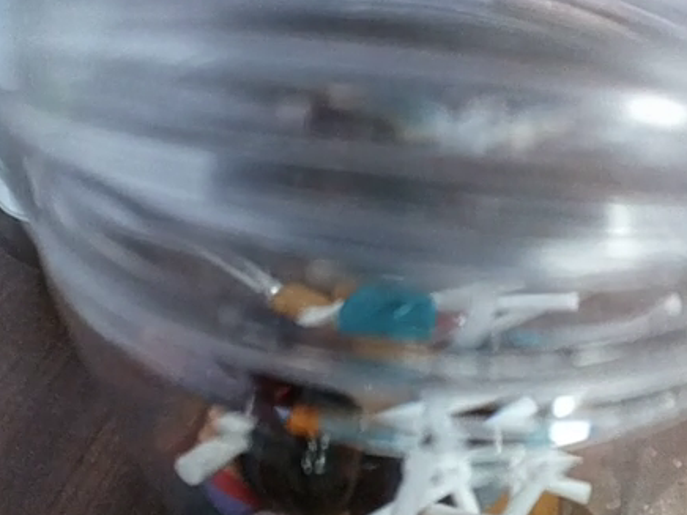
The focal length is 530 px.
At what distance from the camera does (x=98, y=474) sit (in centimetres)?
12.2

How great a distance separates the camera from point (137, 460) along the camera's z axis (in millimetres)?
126

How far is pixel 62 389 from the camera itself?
0.466ft

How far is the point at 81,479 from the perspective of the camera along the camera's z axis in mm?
120

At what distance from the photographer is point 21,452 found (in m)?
0.124

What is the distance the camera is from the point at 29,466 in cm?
12.1

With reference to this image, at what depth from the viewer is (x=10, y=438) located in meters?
0.126

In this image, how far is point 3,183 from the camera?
154 mm

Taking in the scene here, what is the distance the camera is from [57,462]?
123 millimetres
